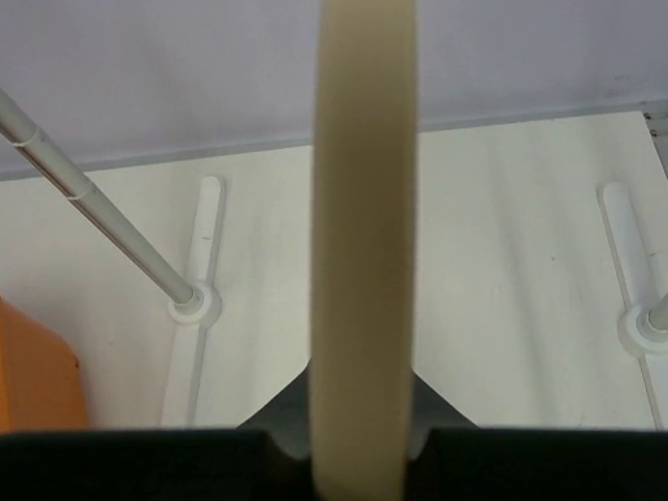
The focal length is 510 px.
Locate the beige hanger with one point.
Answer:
[363, 153]

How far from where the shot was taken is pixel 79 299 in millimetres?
668

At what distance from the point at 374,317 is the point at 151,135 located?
0.771 m

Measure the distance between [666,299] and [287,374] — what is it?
0.390 metres

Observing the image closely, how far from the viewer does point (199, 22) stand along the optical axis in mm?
591

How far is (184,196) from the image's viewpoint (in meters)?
0.724

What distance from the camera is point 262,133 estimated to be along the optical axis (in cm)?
74.2

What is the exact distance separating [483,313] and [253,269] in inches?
11.22

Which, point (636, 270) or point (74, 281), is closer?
point (636, 270)

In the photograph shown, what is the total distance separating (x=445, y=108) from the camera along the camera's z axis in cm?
69.9

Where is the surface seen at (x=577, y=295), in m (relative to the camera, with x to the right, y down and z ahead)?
(0.276, 0.050, 0.555)

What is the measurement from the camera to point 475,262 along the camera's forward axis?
0.597 meters

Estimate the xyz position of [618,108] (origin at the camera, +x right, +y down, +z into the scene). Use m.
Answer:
(0.390, -0.195, 0.680)

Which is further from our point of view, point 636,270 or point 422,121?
point 422,121

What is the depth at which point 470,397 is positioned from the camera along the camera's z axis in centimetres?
52.1

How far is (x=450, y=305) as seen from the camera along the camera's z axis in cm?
57.6

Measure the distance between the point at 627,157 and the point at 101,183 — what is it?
0.725 m
